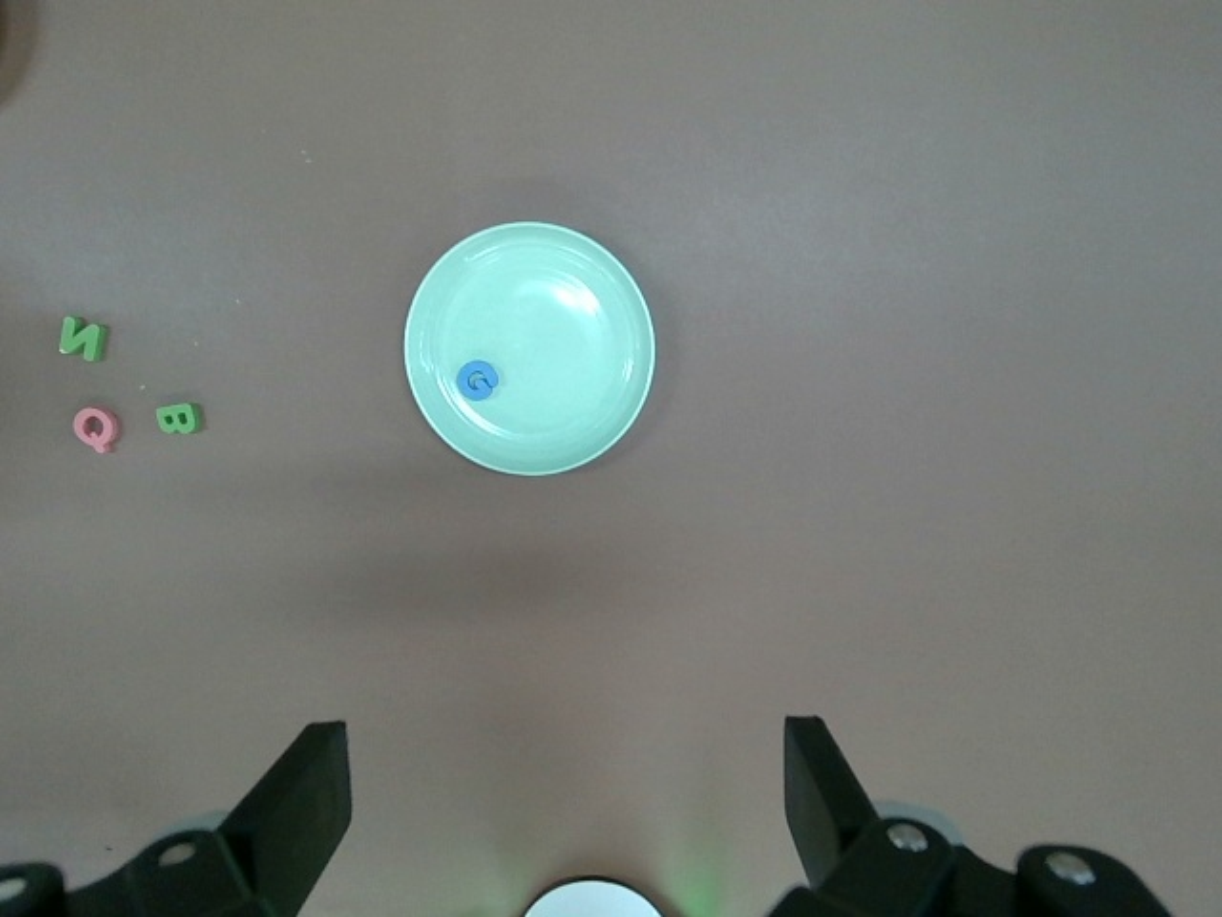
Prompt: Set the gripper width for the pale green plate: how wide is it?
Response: 198 mm

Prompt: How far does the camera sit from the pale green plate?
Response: 599 mm

